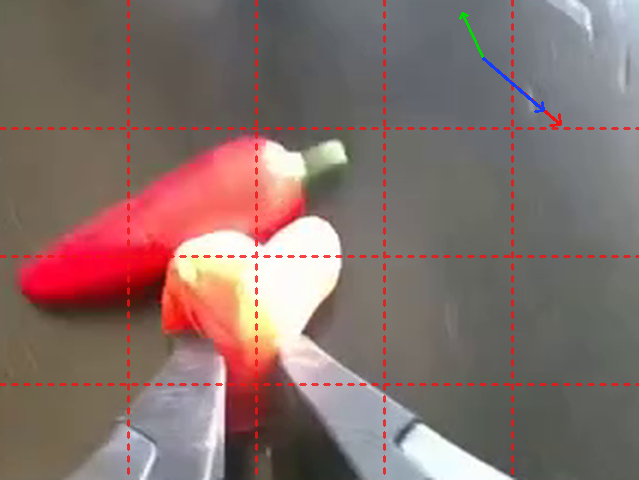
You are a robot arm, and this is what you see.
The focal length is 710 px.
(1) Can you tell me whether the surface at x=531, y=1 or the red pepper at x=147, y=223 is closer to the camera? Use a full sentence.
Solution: Looking at the surface at x=531, y=1 and the red pepper at x=147, y=223, what sits nearer the lens is the red pepper at x=147, y=223.
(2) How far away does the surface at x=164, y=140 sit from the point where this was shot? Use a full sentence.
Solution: The camera is separated from the surface at x=164, y=140 by 14.6 cm.
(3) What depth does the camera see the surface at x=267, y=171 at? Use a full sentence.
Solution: The surface at x=267, y=171 lies at roughly 12.7 cm from the camera.
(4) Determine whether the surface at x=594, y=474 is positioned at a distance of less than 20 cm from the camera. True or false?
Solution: true
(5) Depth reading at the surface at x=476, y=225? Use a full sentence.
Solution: In this image, the depth of the surface at x=476, y=225 is roughly 13.8 cm.
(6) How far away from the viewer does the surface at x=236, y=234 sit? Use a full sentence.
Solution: The camera sees the surface at x=236, y=234 at a depth of 11.5 cm.
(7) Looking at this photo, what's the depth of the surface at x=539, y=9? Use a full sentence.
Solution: The distance from the camera to the surface at x=539, y=9 is 16.4 cm.
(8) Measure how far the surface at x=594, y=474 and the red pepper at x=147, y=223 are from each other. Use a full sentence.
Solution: In the real scene, the surface at x=594, y=474 and the red pepper at x=147, y=223 are separated by 8.2 cm, point to point.
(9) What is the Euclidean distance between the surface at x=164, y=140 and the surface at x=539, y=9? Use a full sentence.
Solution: The distance of the surface at x=164, y=140 from the surface at x=539, y=9 is about 8.6 cm.
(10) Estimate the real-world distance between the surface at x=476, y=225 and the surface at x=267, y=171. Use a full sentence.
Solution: The surface at x=476, y=225 and the surface at x=267, y=171 are 4.0 cm apart.
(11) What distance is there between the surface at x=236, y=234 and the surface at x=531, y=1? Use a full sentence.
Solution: The 3D distance between the surface at x=236, y=234 and the surface at x=531, y=1 comes to 9.3 cm.
